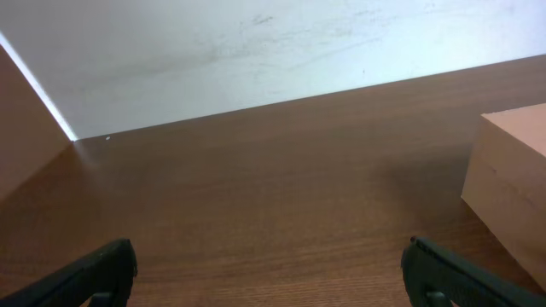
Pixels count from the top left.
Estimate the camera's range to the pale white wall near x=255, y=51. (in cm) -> Around 55.3 cm
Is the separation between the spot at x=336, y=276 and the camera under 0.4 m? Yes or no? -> Yes
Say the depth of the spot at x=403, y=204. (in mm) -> Around 305 mm
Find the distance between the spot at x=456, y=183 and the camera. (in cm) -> Around 31.3 cm
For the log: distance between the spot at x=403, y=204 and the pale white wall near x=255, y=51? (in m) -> Around 0.402 m
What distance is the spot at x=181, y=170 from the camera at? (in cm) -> Around 45.8 cm
